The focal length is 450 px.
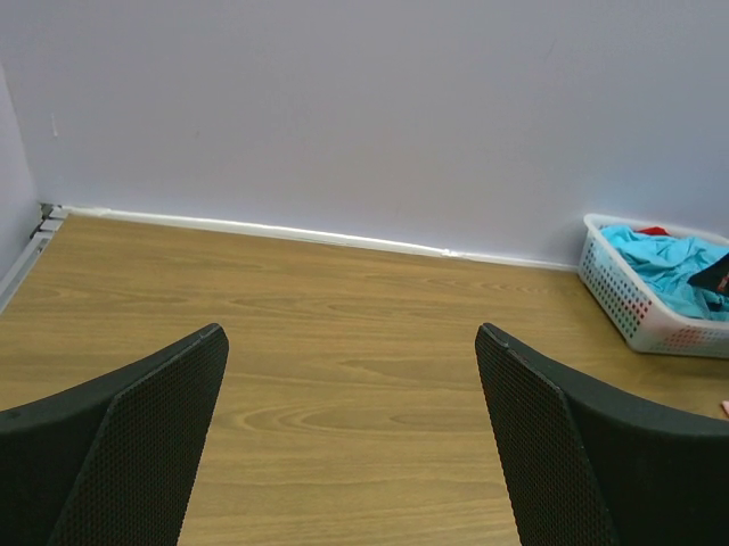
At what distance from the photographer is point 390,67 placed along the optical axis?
56.6cm

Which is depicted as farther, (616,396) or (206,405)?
(206,405)

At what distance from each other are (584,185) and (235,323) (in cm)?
58.7

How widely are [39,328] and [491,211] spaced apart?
633mm

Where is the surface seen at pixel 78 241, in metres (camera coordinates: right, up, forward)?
(-0.373, 0.048, 0.569)

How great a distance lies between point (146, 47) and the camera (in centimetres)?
51.8

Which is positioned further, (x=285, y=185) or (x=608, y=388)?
(x=285, y=185)

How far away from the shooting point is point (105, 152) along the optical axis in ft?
1.951

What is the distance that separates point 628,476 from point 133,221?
2.258 ft

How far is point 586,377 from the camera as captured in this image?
0.098 m

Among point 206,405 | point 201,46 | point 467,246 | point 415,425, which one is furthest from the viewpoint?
point 467,246

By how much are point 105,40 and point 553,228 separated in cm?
70.6

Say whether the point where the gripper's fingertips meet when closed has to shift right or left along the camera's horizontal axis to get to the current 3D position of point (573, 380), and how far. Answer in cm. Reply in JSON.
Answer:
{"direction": "right", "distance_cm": 5.0}

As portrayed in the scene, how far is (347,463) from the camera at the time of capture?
426 millimetres

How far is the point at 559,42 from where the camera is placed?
57.1 cm

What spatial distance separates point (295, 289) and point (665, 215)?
0.672 metres

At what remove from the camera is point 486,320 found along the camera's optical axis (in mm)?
644

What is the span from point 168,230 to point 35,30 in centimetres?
26.4

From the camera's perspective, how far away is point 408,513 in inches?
15.89

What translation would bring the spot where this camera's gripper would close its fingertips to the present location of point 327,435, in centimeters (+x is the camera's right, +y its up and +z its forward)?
(-3.4, -13.8, 29.5)

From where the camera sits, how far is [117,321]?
0.489 metres

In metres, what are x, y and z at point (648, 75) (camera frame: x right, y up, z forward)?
(0.392, 0.283, 0.615)

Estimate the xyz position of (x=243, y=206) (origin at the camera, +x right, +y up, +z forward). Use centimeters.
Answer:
(-18.8, 10.9, 67.2)

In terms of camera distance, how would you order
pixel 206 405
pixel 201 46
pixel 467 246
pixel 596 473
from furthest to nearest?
1. pixel 467 246
2. pixel 201 46
3. pixel 206 405
4. pixel 596 473

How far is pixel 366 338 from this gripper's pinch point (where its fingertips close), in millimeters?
413

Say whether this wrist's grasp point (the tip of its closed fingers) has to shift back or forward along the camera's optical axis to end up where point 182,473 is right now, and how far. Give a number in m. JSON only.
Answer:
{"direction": "back", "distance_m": 0.034}

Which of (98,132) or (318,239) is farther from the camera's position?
(318,239)
